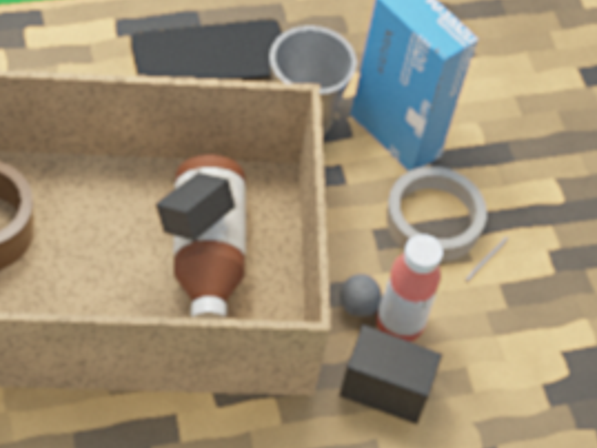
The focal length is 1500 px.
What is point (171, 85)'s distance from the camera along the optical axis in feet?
4.512

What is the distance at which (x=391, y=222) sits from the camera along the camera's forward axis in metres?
1.441

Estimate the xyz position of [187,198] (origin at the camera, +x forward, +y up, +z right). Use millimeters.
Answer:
(1311, 22, -97)

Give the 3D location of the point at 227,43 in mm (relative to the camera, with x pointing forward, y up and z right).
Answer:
(1553, 188, -74)

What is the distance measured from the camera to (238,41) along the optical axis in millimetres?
1556

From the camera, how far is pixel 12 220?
4.628 feet

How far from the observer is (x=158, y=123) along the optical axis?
1422 mm

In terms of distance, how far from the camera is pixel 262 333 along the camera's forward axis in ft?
4.103

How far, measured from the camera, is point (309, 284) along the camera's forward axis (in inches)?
53.32

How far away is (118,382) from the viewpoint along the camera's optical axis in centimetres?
131.7

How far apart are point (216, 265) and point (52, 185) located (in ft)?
0.676

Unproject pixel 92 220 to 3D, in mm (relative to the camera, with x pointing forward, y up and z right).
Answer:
(1420, 3, -196)

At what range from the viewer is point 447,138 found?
5.001ft

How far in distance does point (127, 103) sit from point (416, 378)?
371 millimetres
